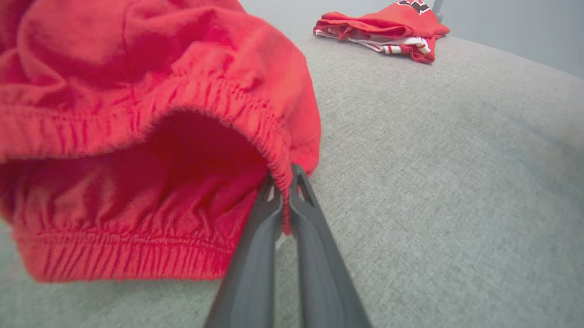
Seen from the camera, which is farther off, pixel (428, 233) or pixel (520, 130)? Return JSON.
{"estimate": "pixel (520, 130)"}

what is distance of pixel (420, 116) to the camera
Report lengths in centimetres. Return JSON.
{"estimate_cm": 19.9}

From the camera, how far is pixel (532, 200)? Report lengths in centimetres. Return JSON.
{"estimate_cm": 14.8}

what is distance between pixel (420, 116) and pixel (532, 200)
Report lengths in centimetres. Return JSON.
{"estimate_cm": 9.7}

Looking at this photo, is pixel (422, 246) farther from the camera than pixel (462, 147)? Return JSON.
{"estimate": false}

